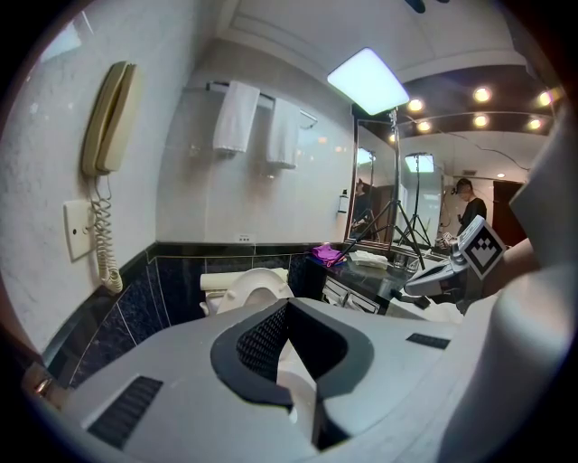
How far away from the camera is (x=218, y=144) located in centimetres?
44.3

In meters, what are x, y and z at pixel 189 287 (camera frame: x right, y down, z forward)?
(-0.474, 0.280, 0.552)

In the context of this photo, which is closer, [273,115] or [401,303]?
[401,303]

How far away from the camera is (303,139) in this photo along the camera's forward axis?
2.353 feet

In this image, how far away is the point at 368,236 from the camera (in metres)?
1.002

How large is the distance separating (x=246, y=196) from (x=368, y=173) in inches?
43.95

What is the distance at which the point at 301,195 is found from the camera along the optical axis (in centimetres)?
77.1

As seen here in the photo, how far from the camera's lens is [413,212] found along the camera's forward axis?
0.921 m

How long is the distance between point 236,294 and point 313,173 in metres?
0.757

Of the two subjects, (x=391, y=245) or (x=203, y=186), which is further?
(x=391, y=245)

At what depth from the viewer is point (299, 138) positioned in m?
0.703

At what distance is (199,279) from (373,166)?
1611 millimetres

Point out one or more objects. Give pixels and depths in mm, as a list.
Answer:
- seat [256, 288]: 485 mm

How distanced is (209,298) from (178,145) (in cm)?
67.1

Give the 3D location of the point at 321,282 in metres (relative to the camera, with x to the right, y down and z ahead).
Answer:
(0.203, 0.308, 0.749)

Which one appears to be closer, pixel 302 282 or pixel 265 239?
pixel 265 239

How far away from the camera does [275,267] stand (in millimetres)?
767

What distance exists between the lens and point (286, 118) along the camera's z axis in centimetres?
56.0
